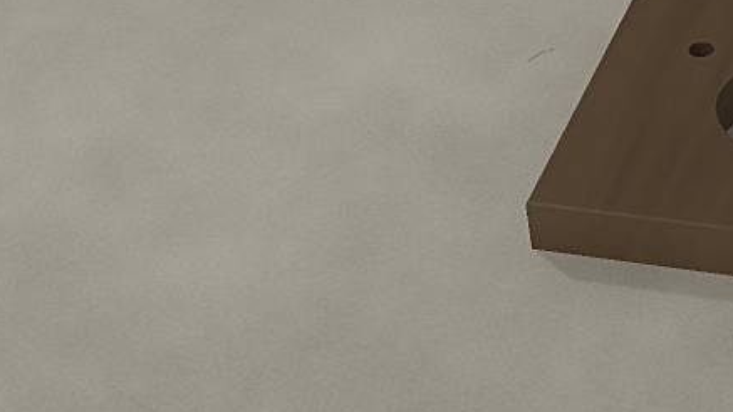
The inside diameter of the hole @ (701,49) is 5 mm.
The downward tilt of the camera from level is 37°.
